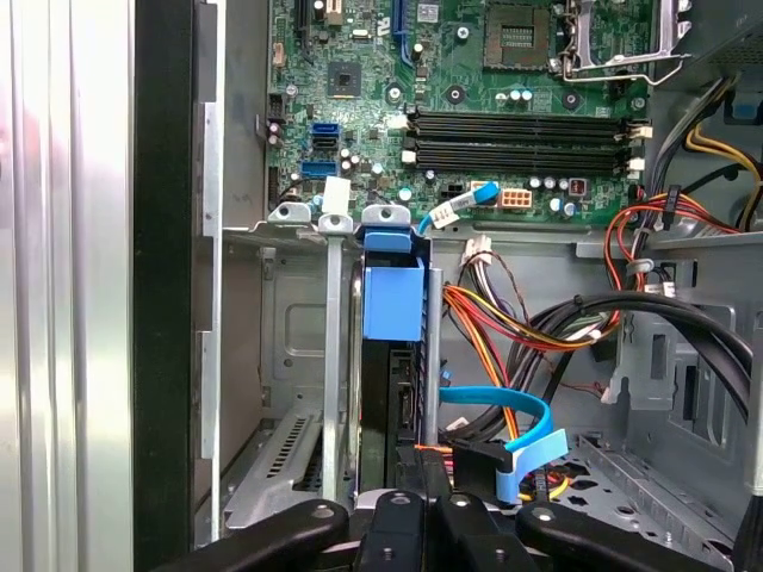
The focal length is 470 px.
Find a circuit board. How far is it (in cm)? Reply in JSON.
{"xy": [359, 66], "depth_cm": 30.3}
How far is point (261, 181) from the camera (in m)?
0.30
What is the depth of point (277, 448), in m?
0.26
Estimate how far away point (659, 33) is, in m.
0.28
